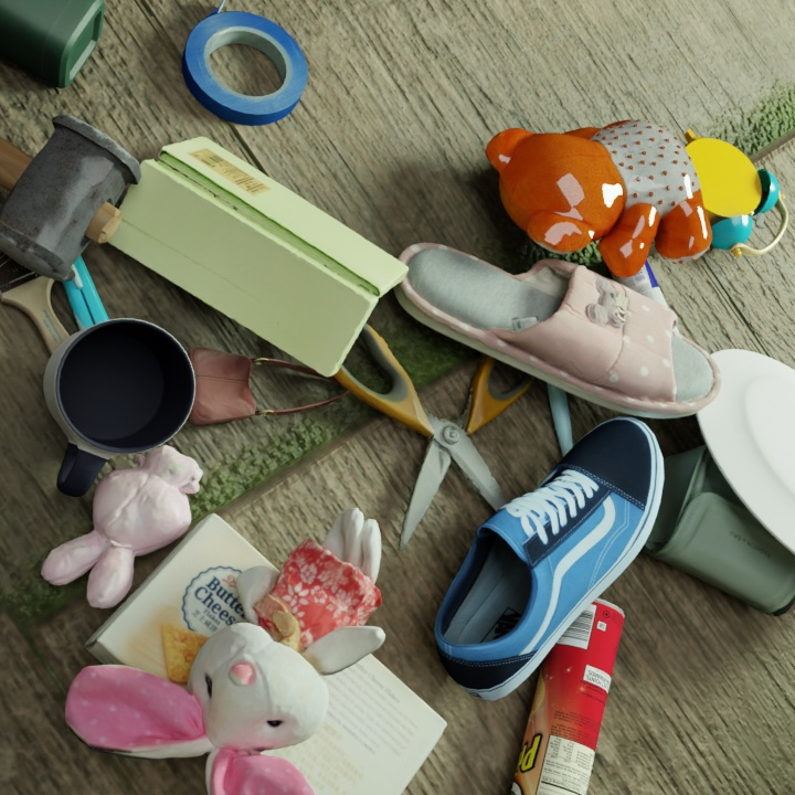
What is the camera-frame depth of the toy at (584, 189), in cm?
83.2
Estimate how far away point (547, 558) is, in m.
0.666
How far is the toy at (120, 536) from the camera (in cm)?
63.8
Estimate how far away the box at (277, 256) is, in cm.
70.8
